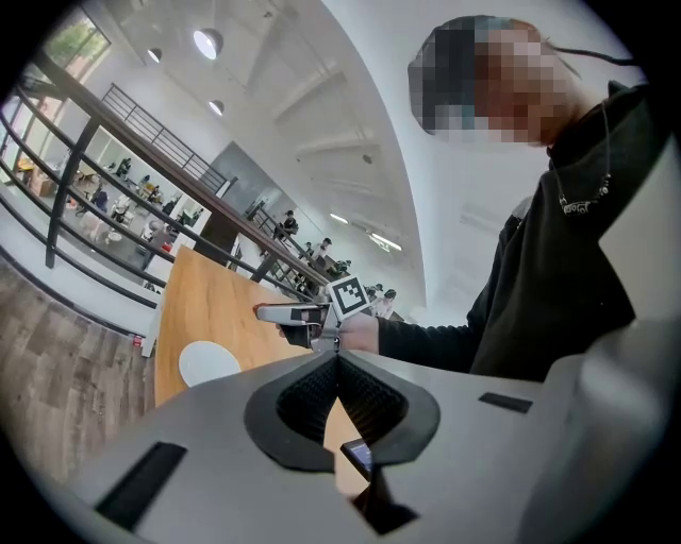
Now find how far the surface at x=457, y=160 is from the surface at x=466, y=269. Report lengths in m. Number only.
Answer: 2.54
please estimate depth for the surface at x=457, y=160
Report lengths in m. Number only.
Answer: 1.33
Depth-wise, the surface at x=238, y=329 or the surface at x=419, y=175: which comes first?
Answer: surface at x=238, y=329
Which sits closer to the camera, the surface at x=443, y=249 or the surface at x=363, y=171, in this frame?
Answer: surface at x=443, y=249
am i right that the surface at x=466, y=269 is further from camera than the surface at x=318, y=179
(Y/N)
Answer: N
